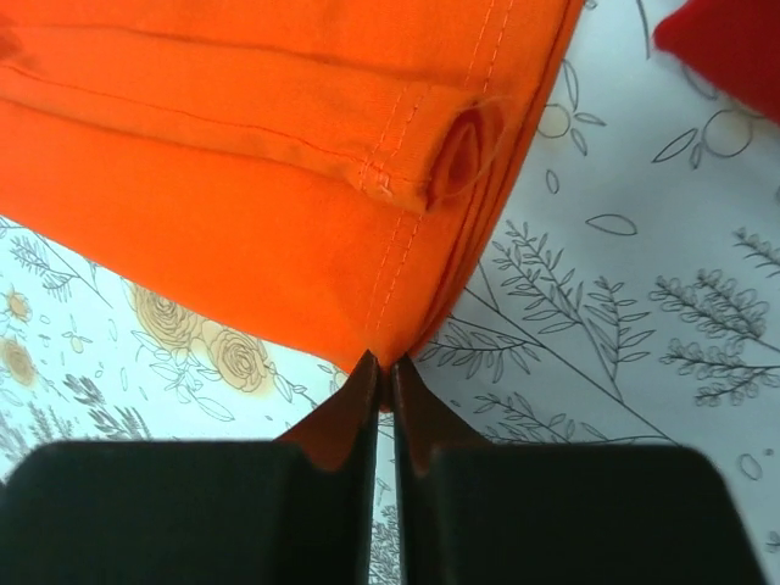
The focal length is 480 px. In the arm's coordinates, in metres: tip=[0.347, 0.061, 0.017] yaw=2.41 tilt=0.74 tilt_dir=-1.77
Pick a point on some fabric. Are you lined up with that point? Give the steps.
Fabric: pixel (726, 39)
Where the gripper would land if lowered vertically: (394, 352)
Error right in the image ≈ 0.076 m
Error up in the image ≈ 0.079 m
Image right, in the arm's axes = (cos(yaw), sin(yaw)) = (cos(2.41), sin(2.41)) = (-0.744, 0.668)
Image up, in the arm's axes = (-sin(yaw), cos(yaw)) = (-0.668, -0.744)
Move = error right * image right + error up * image up = 0.076 * (-0.744, 0.668) + 0.079 * (-0.668, -0.744) = (-0.109, -0.008) m
New position = tip + move = (0.347, 0.061) + (-0.109, -0.008) = (0.238, 0.053) m
Distance to move = sqrt((-0.109)^2 + (-0.008)^2) = 0.109 m
Lined up (within 0.02 m)? 0.109 >= 0.02, so no
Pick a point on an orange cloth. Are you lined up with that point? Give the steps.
Orange cloth: pixel (294, 167)
Where the gripper would land if lowered vertically: (394, 352)
Error right in the image ≈ -0.034 m
Error up in the image ≈ 0.058 m
Image right, in the arm's axes = (cos(yaw), sin(yaw)) = (cos(2.41), sin(2.41)) = (-0.744, 0.668)
Image up, in the arm's axes = (-sin(yaw), cos(yaw)) = (-0.668, -0.744)
Move = error right * image right + error up * image up = -0.034 * (-0.744, 0.668) + 0.058 * (-0.668, -0.744) = (-0.013, -0.066) m
New position = tip + move = (0.347, 0.061) + (-0.013, -0.066) = (0.334, -0.005) m
Distance to move = sqrt((-0.013)^2 + (-0.066)^2) = 0.067 m
Lined up (within 0.02 m)? 0.067 >= 0.02, so no
